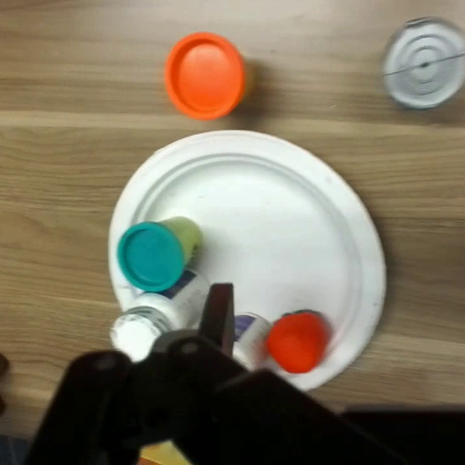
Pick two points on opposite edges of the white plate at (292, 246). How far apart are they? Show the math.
Actual size ~ 21.3 cm
Opposite edges: (124, 189), (382, 304)
Size in the image = sqrt((382 - 124)**2 + (304 - 189)**2) = 282 px
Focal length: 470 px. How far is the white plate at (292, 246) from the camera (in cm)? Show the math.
Distance = focal length * actual size / size in the image = 470 * 21.3 / 282 = 35.5 cm
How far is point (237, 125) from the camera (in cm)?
34.9
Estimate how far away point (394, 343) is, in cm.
36.9
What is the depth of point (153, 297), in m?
0.333
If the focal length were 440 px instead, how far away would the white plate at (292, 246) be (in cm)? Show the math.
Distance = focal length * actual size / size in the image = 440 * 21.3 / 282 = 33.2 cm
